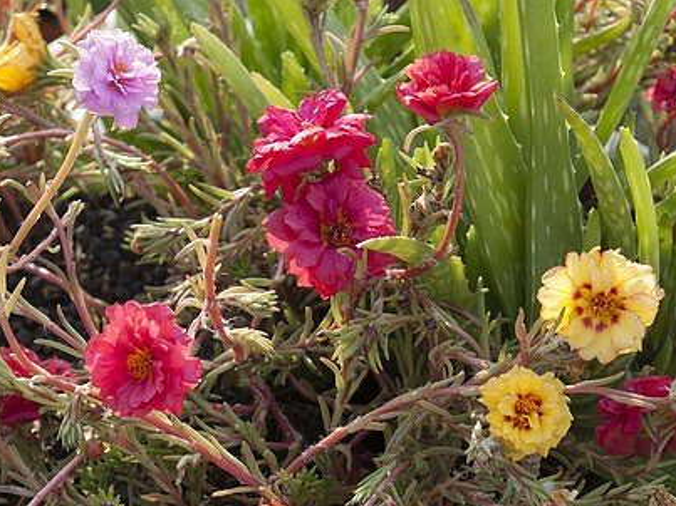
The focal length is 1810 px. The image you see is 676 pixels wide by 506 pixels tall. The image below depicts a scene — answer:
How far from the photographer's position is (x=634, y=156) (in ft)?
2.73

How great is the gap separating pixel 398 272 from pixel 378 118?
0.55 feet

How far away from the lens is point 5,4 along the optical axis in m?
1.09

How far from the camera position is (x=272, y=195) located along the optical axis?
3.00 feet

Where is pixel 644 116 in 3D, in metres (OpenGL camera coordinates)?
(0.18, 0.08, -1.09)

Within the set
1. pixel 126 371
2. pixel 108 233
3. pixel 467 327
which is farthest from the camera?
pixel 108 233

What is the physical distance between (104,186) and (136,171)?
0.15ft

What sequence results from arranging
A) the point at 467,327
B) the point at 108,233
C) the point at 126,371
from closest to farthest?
1. the point at 126,371
2. the point at 467,327
3. the point at 108,233

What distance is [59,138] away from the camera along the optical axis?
40.6 inches

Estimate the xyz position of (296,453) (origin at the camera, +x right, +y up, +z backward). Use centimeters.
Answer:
(-2, -10, -93)

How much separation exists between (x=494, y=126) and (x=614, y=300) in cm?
15

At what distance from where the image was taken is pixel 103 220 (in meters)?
1.13

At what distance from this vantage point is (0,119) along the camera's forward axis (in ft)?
3.16

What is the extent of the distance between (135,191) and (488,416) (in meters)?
0.33

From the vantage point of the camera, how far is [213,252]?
2.79 ft

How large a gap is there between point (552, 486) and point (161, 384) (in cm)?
18

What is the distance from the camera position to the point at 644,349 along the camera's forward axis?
98cm

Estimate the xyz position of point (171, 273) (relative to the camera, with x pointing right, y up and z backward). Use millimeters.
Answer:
(-94, -12, -1024)

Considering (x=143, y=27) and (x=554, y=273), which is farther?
(x=143, y=27)

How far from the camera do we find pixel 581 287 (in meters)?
0.80

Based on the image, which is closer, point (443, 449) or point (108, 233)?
point (443, 449)

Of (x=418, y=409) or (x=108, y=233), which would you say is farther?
(x=108, y=233)

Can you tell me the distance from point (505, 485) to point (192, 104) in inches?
12.1
